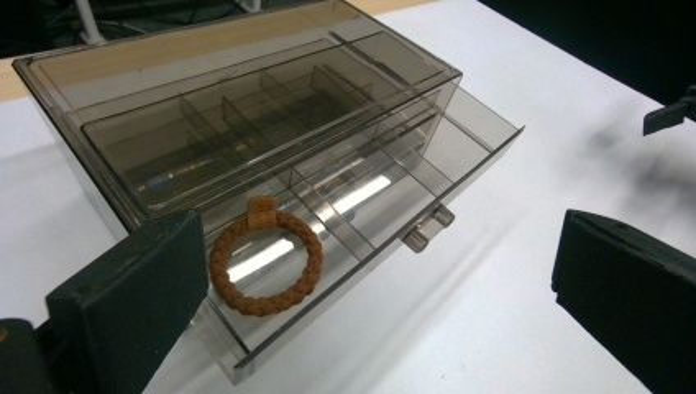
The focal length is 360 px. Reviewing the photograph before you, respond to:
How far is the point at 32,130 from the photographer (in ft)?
0.921

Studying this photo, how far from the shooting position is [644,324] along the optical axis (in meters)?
0.066

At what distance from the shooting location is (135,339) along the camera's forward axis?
6.2 cm

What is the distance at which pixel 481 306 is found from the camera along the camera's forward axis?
26.5cm

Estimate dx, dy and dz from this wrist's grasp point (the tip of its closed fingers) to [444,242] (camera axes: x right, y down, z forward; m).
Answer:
(0.070, 0.030, 0.181)

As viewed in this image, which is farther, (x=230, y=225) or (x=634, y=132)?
(x=634, y=132)

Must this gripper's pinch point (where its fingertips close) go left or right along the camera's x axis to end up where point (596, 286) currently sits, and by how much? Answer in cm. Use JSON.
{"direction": "right", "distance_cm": 4.3}

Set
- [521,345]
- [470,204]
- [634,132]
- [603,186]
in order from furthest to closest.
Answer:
[634,132], [603,186], [470,204], [521,345]

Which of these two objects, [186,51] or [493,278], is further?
[493,278]

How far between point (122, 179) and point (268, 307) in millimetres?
81

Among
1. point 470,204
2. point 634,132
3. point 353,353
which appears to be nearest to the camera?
point 353,353

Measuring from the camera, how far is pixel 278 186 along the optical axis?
19.3 centimetres

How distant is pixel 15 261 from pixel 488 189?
1.204 feet

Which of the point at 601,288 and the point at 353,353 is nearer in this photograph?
the point at 601,288

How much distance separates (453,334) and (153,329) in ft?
0.730

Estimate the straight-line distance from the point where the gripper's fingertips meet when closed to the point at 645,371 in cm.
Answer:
7.1

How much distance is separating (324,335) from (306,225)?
0.289 feet

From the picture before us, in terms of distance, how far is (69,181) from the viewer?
26.0 centimetres

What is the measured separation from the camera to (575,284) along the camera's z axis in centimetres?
8.0

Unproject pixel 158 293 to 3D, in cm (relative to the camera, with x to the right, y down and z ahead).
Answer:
(-3.7, 1.8, 6.8)

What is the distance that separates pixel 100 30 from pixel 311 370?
71.53 inches

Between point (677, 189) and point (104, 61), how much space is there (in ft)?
1.853

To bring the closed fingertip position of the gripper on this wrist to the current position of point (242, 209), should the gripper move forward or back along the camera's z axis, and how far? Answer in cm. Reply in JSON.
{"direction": "forward", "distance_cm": 6.7}

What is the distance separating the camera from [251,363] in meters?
0.124

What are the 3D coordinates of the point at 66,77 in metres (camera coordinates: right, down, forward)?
(-0.161, -0.068, 0.202)

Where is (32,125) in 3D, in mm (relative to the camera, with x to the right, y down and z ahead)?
(-254, -58, 284)

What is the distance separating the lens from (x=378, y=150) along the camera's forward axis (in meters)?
0.252
